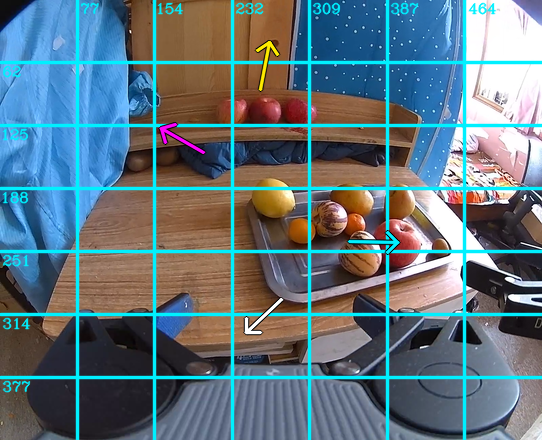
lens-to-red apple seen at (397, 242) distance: 28.8 centimeters
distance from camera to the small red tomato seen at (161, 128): 45.3 centimeters
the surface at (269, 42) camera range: 42.7 centimeters
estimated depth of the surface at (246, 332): 24.5 centimeters
